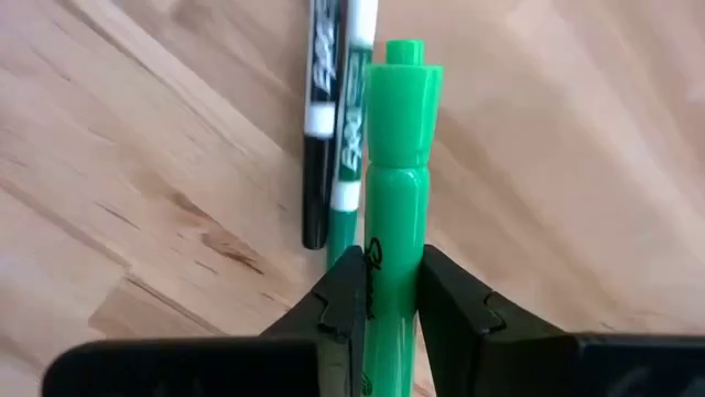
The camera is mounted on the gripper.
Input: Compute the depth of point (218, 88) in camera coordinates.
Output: I'd estimate 134 mm.
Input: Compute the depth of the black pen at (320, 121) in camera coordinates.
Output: I'd estimate 126 mm.
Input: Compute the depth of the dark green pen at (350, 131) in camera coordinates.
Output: I'd estimate 127 mm.
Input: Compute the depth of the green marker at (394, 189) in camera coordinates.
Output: I'd estimate 85 mm.
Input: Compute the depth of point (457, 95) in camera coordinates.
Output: I'd estimate 132 mm.
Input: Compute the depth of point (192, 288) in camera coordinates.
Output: I'd estimate 163 mm.
